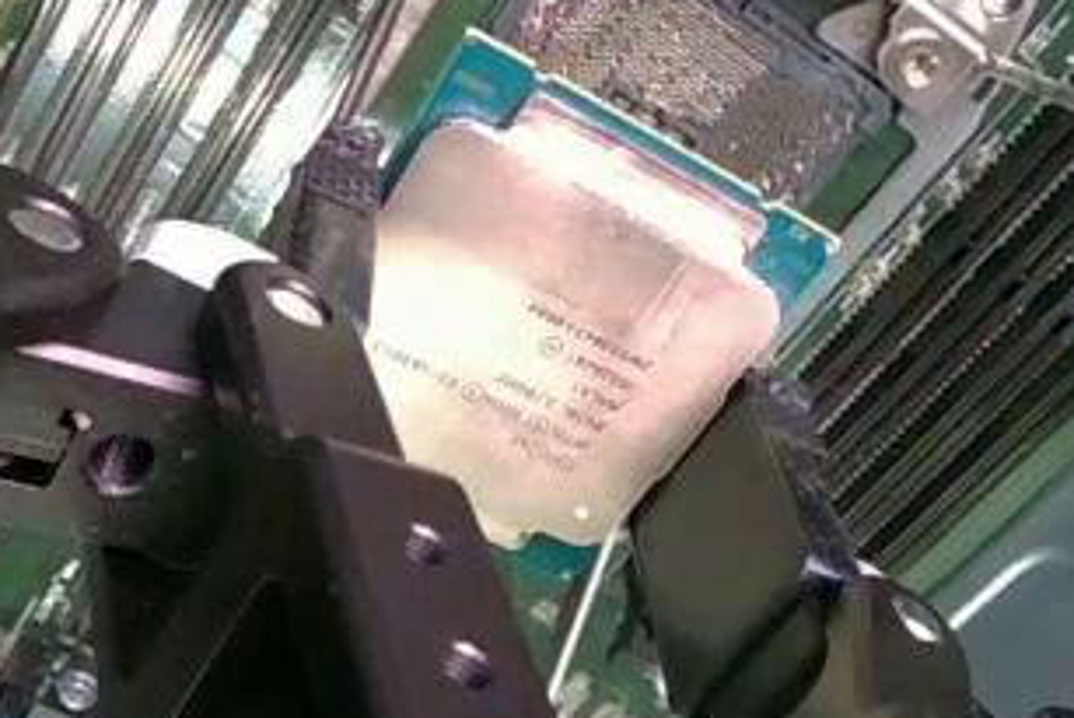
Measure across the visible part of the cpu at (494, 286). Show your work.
Real size ≈ 4.2 cm
Endpoints: (374, 218), (711, 411)
Size in the image = sqrt((711 - 374)^2 + (411 - 218)^2) = 388 px
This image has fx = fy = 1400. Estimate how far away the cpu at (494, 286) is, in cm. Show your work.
Depth = focal length * real size / size in the image = 1400 * 4.2 / 388 = 15.2 cm
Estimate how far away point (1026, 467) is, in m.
0.217
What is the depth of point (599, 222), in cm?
13.8
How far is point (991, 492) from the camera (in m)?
0.220
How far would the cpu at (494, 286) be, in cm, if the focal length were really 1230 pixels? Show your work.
Depth = focal length * real size / size in the image = 1230 * 4.2 / 388 = 13.3 cm
